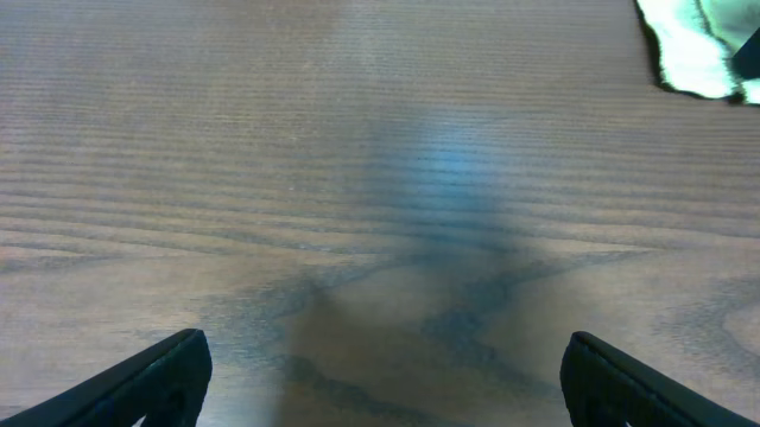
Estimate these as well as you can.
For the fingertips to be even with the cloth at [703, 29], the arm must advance 21 cm.
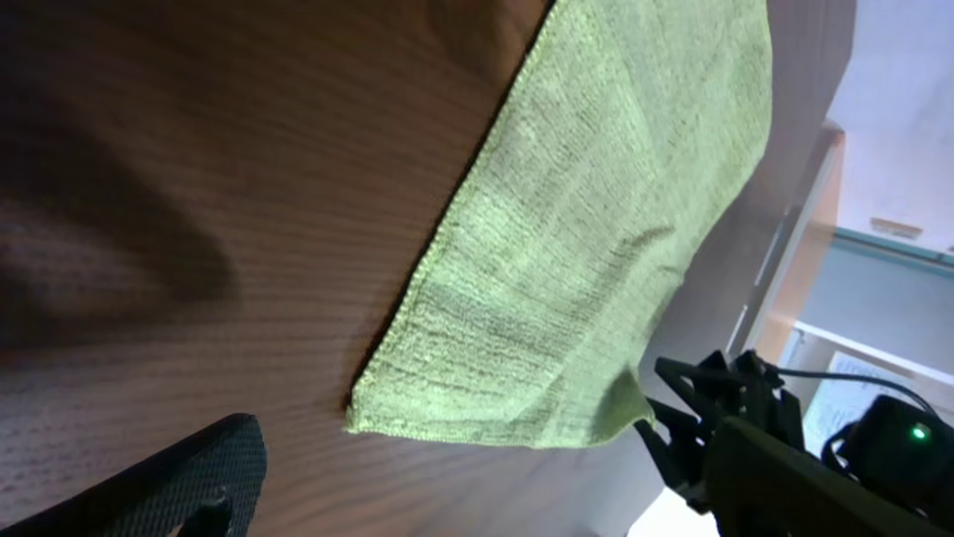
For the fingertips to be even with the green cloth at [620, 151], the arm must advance 18 cm.
